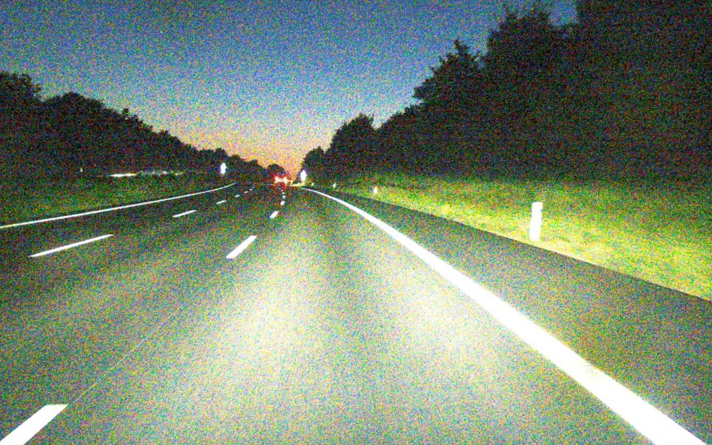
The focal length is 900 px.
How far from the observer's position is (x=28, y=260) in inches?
656

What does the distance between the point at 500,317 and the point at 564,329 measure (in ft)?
3.08

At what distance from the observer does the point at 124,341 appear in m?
8.53

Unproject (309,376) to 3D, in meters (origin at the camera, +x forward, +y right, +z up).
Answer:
(7.12, -0.37, -1.14)

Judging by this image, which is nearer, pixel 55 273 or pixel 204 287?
pixel 204 287

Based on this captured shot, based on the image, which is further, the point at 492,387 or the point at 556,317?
the point at 556,317

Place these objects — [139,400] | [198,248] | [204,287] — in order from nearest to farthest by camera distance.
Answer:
[139,400]
[204,287]
[198,248]

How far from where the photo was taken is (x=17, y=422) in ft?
18.5

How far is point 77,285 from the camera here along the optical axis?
1285 cm

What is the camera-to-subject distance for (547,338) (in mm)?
8854

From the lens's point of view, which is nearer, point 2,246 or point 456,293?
point 456,293

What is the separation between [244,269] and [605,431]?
10.1m

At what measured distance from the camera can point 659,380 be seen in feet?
22.8

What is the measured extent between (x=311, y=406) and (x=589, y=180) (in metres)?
26.4

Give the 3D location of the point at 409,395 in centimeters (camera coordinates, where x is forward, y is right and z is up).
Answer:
(655, 38, -119)

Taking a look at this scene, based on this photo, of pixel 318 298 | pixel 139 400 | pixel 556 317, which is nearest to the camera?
pixel 139 400

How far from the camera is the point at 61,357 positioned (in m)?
7.73

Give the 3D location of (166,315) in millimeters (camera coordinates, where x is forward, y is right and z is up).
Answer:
(10209, -2140, -991)

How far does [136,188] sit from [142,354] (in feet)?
177

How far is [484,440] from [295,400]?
1496 mm

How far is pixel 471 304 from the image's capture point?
1119 cm

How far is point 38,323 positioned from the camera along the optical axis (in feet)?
31.0

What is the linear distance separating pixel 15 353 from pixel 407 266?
9.01 m
